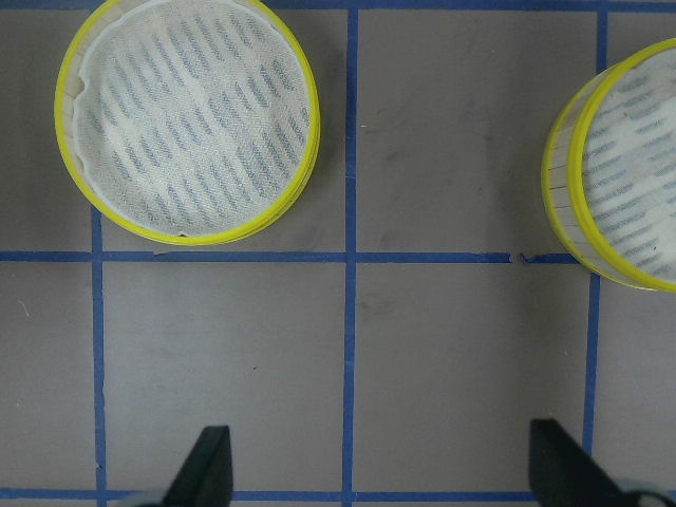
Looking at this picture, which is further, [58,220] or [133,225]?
[58,220]

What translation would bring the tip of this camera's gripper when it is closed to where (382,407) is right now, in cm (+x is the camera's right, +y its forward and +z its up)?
(2.7, 31.9, -9.4)

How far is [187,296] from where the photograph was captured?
1.545ft

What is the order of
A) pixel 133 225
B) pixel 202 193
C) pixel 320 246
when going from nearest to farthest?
1. pixel 133 225
2. pixel 202 193
3. pixel 320 246

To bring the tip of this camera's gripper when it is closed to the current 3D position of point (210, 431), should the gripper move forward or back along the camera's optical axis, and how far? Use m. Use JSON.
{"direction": "back", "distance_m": 0.021}

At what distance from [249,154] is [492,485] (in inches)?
15.66

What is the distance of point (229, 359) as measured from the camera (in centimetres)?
47.5

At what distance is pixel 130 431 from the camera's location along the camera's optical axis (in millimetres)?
479

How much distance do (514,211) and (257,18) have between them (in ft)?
0.957

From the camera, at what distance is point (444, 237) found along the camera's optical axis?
18.46 inches

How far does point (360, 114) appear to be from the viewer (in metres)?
0.461

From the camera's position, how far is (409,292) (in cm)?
47.2

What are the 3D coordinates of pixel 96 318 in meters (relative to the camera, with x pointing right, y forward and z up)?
(-0.240, 0.472, -0.066)

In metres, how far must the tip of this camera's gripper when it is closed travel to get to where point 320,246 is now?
0.317

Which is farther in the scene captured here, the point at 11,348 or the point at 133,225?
the point at 11,348

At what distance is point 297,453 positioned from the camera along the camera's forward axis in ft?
1.579

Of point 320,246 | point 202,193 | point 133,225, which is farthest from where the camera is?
point 320,246

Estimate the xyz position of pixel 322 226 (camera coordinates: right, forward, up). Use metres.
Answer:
(-0.021, 0.467, 0.023)

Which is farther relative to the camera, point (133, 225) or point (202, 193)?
point (202, 193)

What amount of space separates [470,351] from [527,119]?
0.750 ft

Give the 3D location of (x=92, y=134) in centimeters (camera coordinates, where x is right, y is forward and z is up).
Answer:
(-21.9, 42.4, 10.1)

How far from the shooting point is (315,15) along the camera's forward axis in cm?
45.4

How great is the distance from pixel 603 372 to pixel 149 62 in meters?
0.516

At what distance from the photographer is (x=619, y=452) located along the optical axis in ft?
1.584

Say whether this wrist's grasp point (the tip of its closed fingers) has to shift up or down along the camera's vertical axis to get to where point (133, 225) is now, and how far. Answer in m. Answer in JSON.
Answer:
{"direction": "up", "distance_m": 0.081}

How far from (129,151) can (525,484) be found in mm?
493

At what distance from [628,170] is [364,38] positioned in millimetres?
270
